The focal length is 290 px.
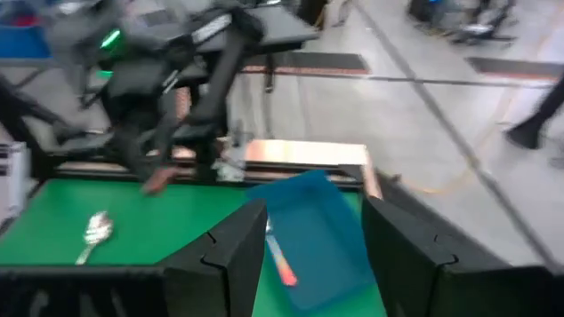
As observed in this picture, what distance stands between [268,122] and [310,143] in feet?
4.88

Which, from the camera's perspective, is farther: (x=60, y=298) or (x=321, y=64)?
(x=321, y=64)

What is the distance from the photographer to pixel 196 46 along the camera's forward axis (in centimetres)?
45.1

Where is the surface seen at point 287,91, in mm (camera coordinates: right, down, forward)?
(54, -621, 2673)

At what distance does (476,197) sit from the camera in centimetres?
187.0

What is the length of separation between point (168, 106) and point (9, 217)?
499mm

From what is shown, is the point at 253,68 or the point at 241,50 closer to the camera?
the point at 241,50

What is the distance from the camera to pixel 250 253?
8.2cm

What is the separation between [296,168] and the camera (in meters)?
0.72

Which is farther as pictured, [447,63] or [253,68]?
[447,63]

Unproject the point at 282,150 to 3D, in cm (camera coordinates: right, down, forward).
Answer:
(0.1, -2.1, 77.9)

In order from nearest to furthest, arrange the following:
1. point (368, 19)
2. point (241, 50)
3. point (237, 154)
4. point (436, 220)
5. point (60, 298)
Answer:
point (60, 298) < point (241, 50) < point (237, 154) < point (436, 220) < point (368, 19)

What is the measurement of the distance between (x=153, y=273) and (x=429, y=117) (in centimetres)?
283.5

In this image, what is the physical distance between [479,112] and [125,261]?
3.05m

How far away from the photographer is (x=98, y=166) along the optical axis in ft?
2.27

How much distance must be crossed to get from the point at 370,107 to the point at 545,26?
418.6 centimetres

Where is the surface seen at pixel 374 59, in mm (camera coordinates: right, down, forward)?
(1065, -1130, 3307)

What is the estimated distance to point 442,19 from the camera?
4.13 meters

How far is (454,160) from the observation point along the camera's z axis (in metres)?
2.12

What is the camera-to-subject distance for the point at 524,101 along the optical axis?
9.319 ft

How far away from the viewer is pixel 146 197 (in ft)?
2.13

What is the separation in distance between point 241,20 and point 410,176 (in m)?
1.76

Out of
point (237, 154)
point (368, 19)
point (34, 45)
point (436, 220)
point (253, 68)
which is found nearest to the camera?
point (237, 154)
